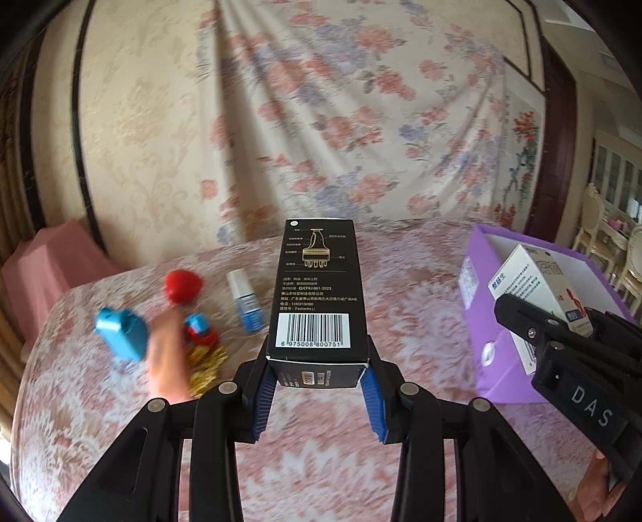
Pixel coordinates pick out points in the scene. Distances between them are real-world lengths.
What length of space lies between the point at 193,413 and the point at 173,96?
828 mm

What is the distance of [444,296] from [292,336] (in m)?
0.35

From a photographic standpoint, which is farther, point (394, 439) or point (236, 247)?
point (236, 247)

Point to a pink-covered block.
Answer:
(52, 273)

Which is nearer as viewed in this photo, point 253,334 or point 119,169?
point 253,334

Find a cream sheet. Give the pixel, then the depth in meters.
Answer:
(345, 121), 0.621 meters

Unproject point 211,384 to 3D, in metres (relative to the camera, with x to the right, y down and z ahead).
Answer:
(-0.124, 0.125, 0.253)

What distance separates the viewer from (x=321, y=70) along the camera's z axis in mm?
514

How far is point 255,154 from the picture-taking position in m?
0.62

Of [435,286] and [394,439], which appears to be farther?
[435,286]

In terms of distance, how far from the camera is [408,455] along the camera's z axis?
47mm

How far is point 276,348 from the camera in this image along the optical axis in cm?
8.6

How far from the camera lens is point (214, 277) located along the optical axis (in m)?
0.43

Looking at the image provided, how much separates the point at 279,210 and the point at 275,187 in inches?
3.02

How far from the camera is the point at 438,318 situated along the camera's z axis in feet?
1.07

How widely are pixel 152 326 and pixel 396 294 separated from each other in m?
0.37

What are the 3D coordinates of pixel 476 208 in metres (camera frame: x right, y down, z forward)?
(0.751, -0.327, 0.959)

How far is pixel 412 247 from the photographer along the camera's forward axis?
0.50 m

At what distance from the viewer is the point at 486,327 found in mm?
242
